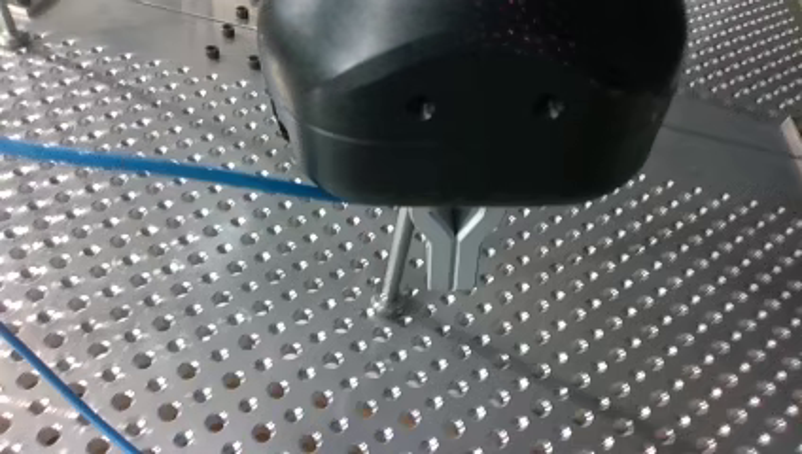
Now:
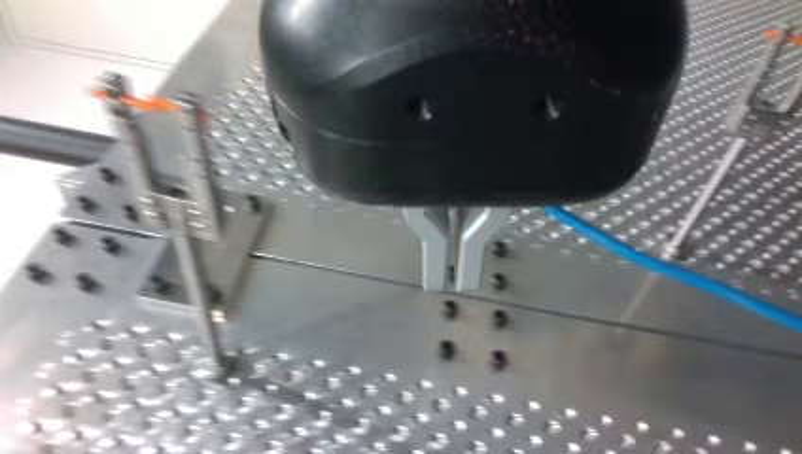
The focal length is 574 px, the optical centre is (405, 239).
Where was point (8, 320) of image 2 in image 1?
out of view
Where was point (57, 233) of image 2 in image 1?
out of view
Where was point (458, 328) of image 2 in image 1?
[234, 43]
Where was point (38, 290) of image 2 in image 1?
out of view
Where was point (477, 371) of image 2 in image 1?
[238, 68]
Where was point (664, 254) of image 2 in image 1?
hidden
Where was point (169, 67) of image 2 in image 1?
out of view
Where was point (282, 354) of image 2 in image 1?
[75, 41]
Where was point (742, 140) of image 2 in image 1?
out of view
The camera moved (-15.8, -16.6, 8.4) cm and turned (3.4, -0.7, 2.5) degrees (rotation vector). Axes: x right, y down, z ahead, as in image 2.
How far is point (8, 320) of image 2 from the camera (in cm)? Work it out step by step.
In image 1: out of view, so can't triangulate
Depth by eye ≈ 31.4 cm
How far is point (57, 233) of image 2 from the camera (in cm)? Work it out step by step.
In image 1: out of view, so can't triangulate
Depth by eye ≈ 35.4 cm
